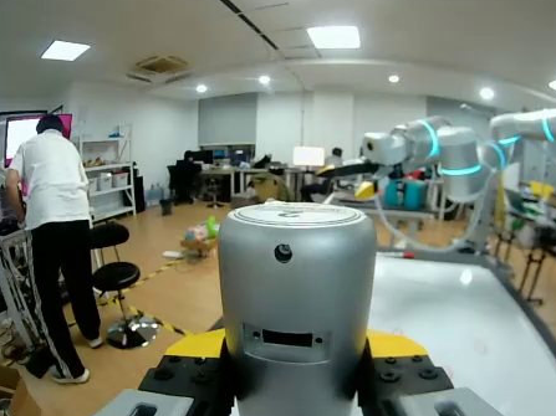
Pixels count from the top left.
* **the spot at column 96, row 273 to the spot at column 378, row 260 depth separation:** 0.5 m.
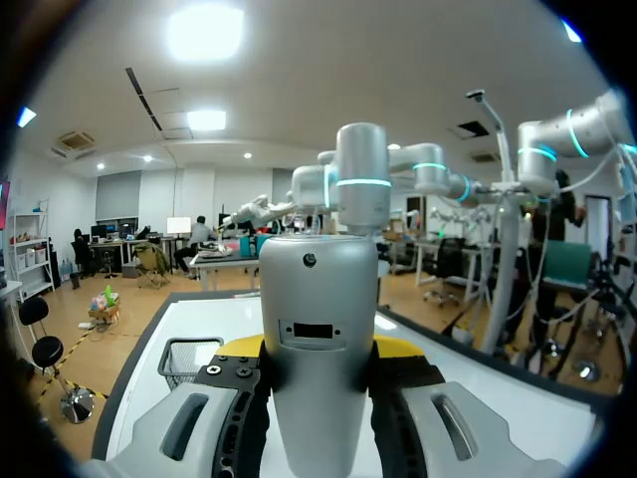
* **the spot at column 394, row 138 to the spot at column 234, row 257 depth separation:** 1.8 m.
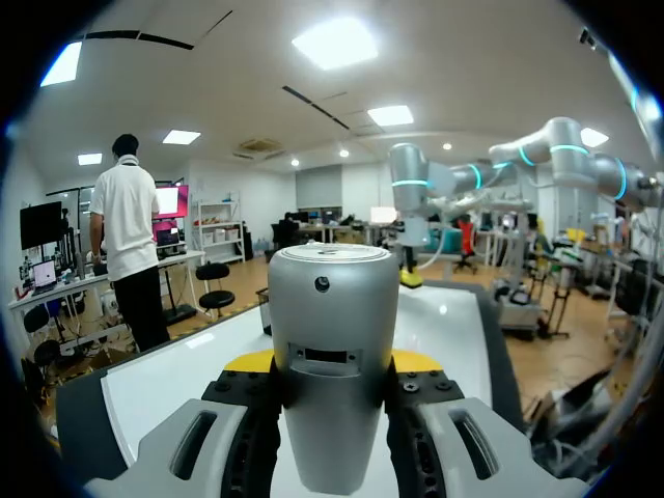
* **the spot at column 230, row 192 to the spot at column 280, row 116 depth separation:** 2.0 m.
